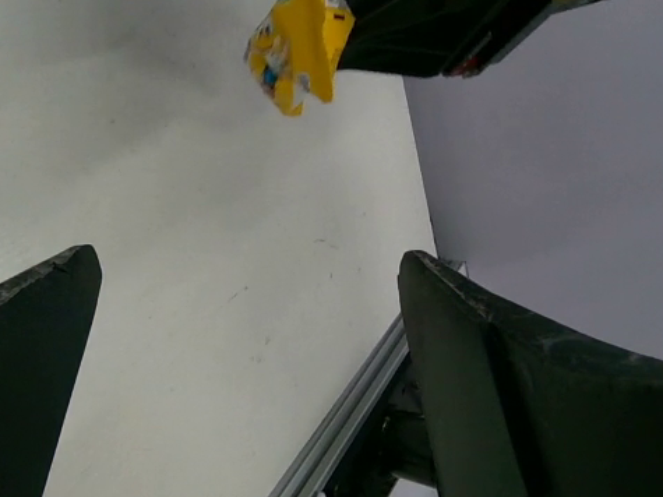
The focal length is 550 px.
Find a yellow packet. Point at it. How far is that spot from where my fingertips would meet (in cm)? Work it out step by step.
Where the fingertips would meet: at (246, 261), depth ≈ 14.9 cm
Yellow packet: at (293, 53), depth ≈ 23.7 cm
Forward = object depth - fingertip depth = 23.7 - 14.9 = 8.8 cm
Right of the fingertips ≈ 1.7 cm
Down from the fingertips ≈ -8.0 cm
Straight-line distance = √(forward² + right² + down²) = √(8.8² + 1.7² + (-8.0)²) = 12.0 cm
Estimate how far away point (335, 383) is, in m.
0.49
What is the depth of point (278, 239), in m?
0.43
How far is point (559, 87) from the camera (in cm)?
59.0
